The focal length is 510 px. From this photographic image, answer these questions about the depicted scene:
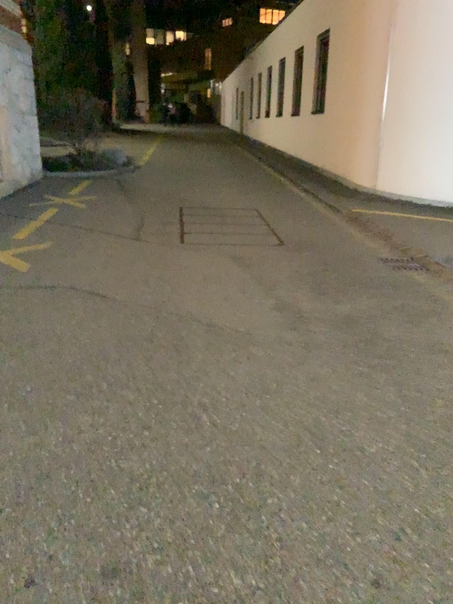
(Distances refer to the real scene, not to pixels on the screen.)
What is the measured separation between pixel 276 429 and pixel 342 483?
16.7 inches

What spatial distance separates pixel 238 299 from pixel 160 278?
771 millimetres

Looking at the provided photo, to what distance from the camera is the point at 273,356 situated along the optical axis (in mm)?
3082

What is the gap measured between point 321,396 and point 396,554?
1.01 m

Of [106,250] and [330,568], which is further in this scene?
[106,250]

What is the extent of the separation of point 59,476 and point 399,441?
4.92ft

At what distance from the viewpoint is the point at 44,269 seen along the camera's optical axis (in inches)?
172

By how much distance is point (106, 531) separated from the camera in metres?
1.77

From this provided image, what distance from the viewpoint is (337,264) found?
4996 millimetres

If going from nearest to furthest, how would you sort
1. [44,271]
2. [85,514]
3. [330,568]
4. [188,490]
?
[330,568]
[85,514]
[188,490]
[44,271]

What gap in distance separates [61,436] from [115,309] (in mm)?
1477

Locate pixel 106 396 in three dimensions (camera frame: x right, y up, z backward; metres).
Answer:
(-0.61, -0.51, -2.58)

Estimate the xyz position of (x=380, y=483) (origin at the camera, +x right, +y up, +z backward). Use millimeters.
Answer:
(631, -770, -2070)

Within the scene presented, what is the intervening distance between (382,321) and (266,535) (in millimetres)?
2229

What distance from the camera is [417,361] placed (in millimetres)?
3094

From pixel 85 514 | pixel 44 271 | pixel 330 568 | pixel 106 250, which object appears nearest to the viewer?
pixel 330 568

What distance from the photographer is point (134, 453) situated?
218cm

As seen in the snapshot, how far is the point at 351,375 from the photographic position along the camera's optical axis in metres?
2.90

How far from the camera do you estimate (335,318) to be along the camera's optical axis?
3682mm

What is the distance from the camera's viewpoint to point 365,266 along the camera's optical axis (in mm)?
4965

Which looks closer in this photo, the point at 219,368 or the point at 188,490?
the point at 188,490

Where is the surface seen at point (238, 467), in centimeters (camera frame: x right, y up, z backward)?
(5, -72, -212)
